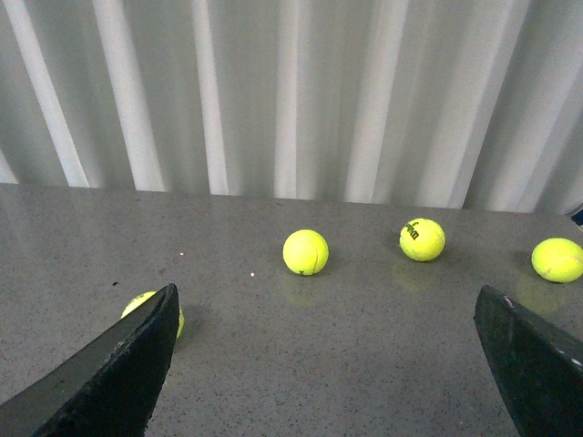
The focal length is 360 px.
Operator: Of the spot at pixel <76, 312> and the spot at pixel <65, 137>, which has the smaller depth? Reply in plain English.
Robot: The spot at pixel <76, 312> sits closer.
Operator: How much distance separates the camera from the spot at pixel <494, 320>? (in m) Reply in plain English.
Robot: About 0.092 m.
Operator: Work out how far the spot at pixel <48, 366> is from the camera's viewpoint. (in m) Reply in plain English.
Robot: About 0.391 m from the camera.
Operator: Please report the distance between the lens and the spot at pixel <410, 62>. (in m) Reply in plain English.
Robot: Close to 0.616 m.
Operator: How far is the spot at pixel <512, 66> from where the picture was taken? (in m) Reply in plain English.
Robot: It's 0.630 m away.
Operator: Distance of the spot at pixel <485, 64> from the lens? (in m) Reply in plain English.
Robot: 0.602 m.
